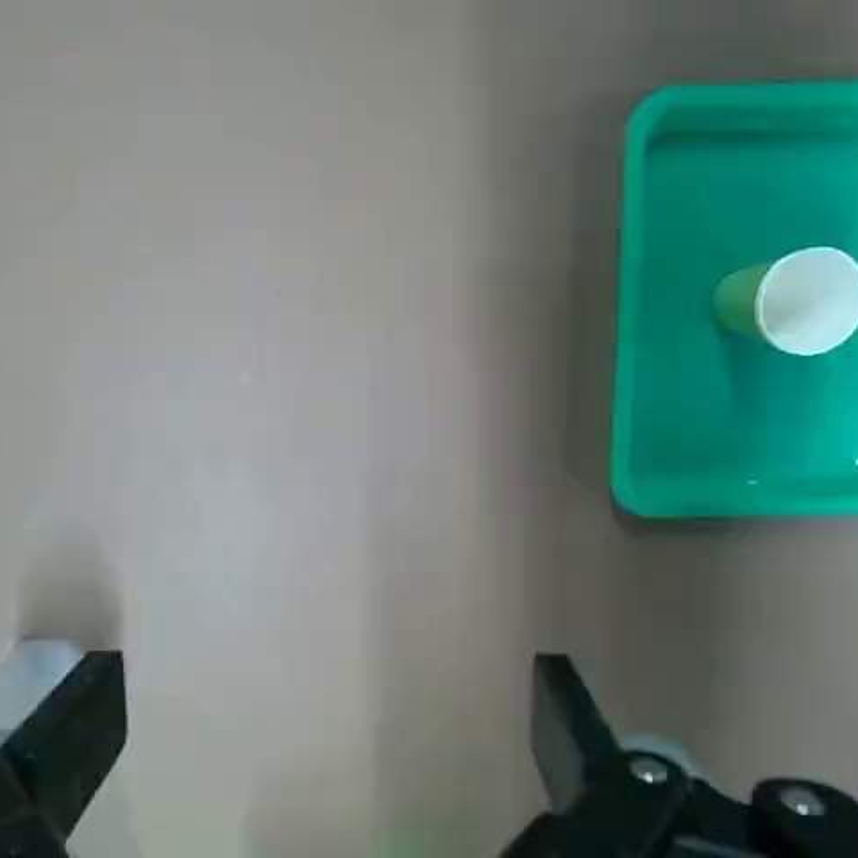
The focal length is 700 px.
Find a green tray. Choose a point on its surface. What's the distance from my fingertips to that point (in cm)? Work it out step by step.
Where the fingertips would meet: at (332, 663), depth ≈ 15.6 cm
Green tray: at (749, 174), depth ≈ 54.7 cm
Forward = object depth − fingertip depth = 54.7 − 15.6 = 39.1 cm
Right of the fingertips ≈ 31.1 cm
Down from the fingertips ≈ -26.1 cm
Straight-line distance = √(forward² + right² + down²) = √(39.1² + 31.1² + (-26.1)²) = 56.4 cm
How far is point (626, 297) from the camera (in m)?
0.541
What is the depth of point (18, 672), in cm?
57.6
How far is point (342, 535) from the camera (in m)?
0.615
